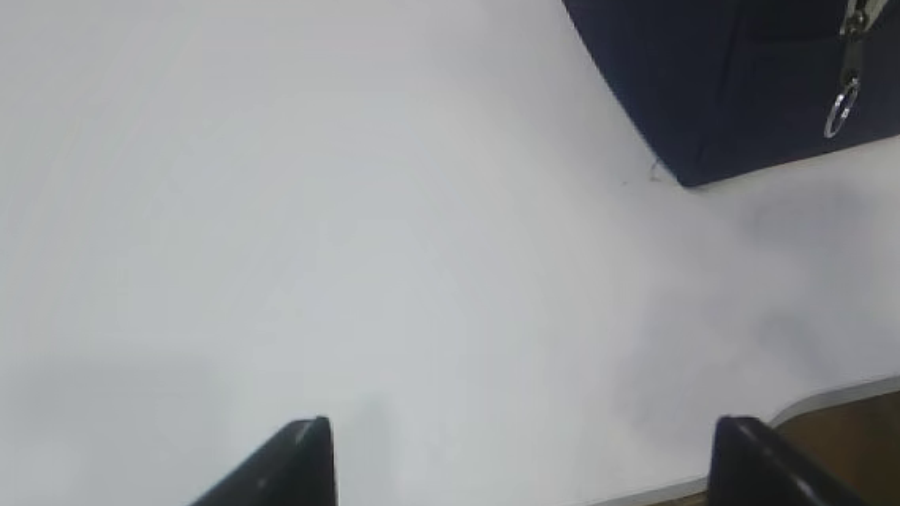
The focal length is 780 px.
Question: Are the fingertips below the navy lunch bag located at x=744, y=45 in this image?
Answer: yes

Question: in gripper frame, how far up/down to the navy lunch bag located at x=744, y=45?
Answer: up by 0.042 meters

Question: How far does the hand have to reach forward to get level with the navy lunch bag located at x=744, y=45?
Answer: 0.260 meters

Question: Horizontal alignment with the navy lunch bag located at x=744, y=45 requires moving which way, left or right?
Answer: right

